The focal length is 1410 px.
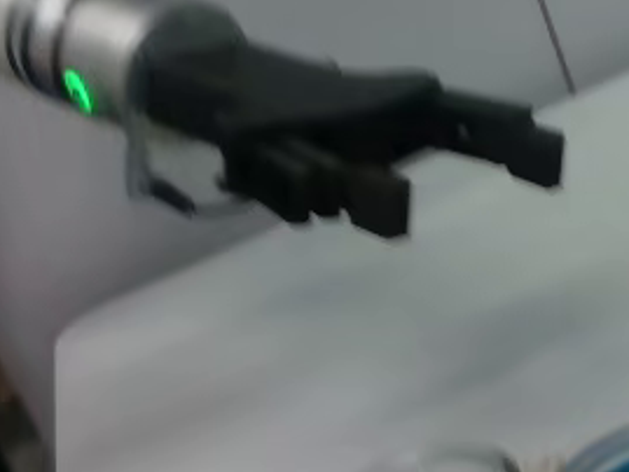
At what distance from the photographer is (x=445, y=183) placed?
834mm

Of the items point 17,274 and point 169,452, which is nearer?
point 169,452

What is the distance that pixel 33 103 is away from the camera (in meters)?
0.84

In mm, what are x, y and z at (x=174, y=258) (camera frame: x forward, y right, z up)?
(893, -87, -13)

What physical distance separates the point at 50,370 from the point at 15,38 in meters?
0.38

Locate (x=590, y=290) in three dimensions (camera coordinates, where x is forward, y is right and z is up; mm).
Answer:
(659, 129, -26)

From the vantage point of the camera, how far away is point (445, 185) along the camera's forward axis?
0.83 meters

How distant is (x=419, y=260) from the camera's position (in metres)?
0.76

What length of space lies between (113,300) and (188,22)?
0.38 meters

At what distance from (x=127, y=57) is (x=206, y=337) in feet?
0.88

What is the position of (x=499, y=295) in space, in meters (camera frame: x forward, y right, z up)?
(0.688, 0.090, -0.029)

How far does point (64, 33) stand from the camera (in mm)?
553

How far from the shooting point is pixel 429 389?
640 millimetres

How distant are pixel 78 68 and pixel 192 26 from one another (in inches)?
1.85

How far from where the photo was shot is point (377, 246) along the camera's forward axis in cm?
79.0

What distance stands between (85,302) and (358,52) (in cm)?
22.8

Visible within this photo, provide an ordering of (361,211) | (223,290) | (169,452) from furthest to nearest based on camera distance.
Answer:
(223,290)
(169,452)
(361,211)

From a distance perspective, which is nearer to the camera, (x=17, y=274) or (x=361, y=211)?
(x=361, y=211)

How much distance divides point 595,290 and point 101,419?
26.0 centimetres

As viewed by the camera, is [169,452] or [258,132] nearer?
[258,132]

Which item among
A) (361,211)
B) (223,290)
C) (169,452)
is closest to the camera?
(361,211)

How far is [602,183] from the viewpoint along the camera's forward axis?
754 mm

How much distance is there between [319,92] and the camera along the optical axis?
511mm
